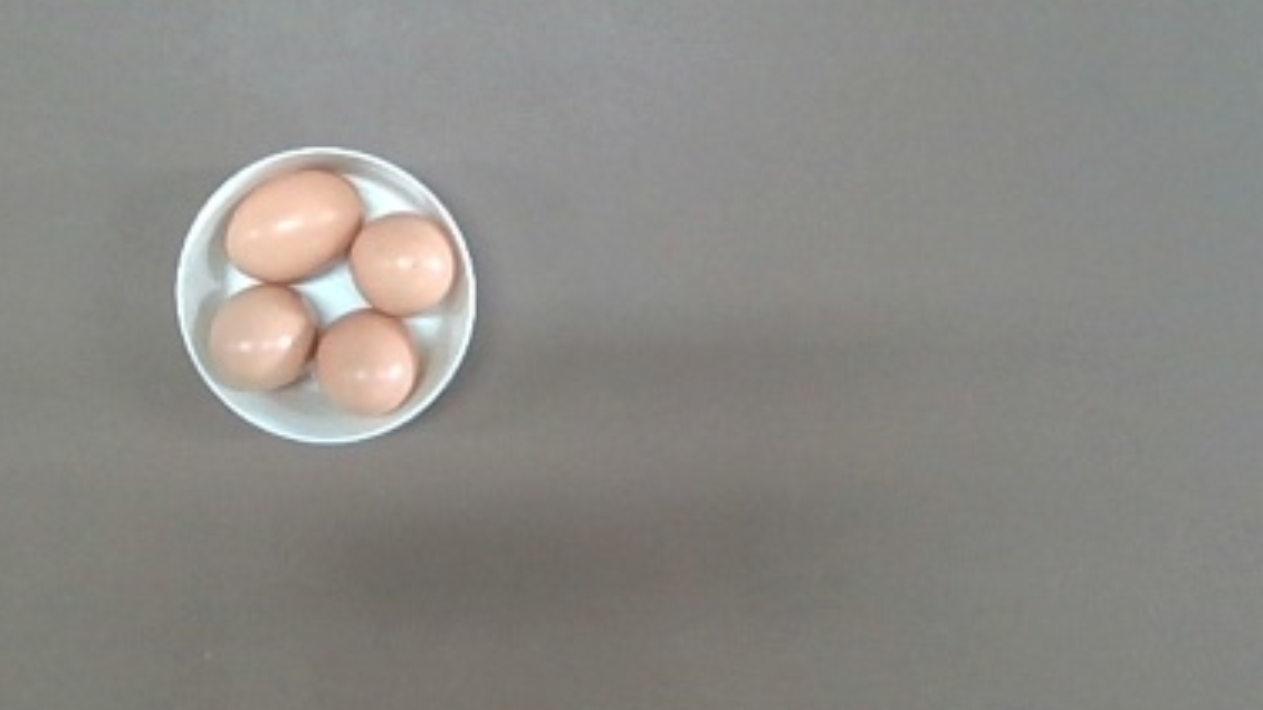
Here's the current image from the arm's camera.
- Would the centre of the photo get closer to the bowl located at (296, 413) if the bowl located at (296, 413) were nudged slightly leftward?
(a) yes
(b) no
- (b)
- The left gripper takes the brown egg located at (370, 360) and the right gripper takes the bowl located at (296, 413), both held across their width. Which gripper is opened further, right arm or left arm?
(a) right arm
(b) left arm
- (a)
